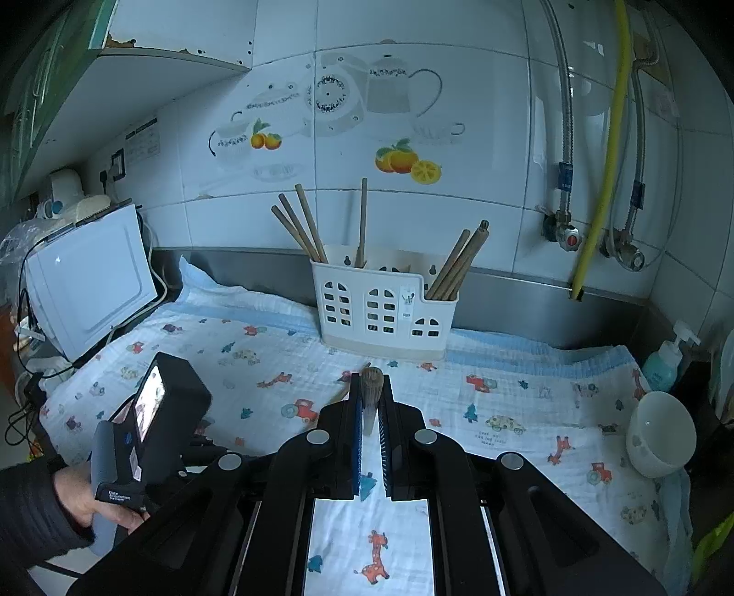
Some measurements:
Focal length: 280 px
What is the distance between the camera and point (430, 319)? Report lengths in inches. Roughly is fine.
14 inches
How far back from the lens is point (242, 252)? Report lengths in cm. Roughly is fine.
50 centimeters
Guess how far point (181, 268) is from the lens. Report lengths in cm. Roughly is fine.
52 centimeters
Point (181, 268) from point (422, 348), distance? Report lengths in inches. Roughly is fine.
21 inches
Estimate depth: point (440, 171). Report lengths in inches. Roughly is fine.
15 inches
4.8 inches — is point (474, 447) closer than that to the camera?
no
